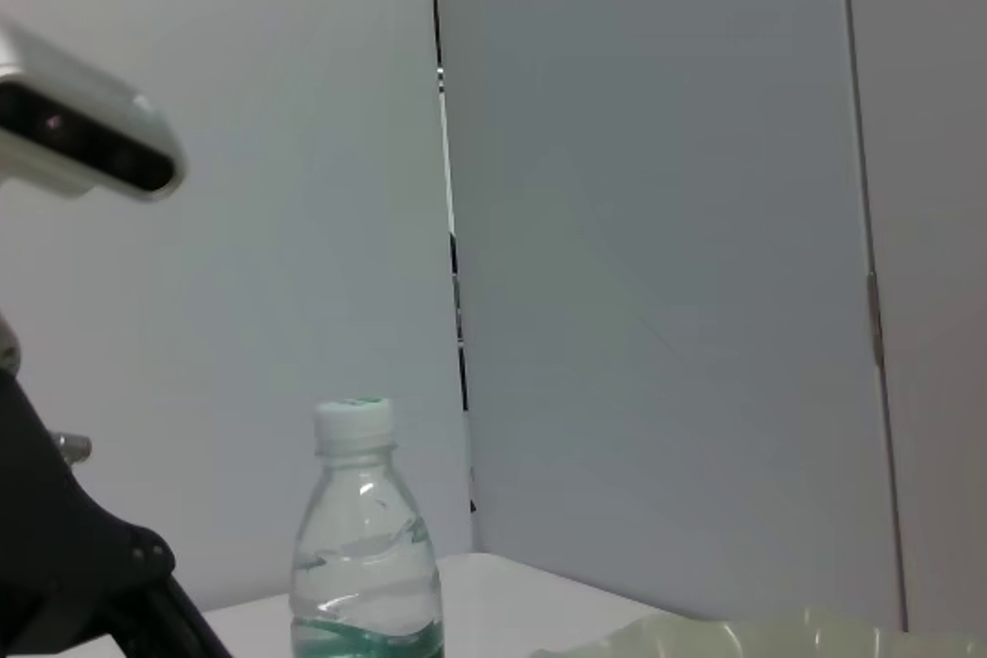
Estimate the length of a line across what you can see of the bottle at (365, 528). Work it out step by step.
Physical size: about 5.0 cm
Opposite edges: (300, 528), (425, 528)
Apparent size = 425 - 300 = 125 px
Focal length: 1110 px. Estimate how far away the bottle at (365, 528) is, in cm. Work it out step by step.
Depth = focal length * physical size / apparent size = 1110 * 5.0 / 125 = 44.4 cm
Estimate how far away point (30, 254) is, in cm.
77.5
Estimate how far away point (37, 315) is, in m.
0.774
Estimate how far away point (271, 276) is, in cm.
85.5
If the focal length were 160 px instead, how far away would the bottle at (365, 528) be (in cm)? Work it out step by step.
Depth = focal length * physical size / apparent size = 160 * 5.0 / 125 = 6.4 cm
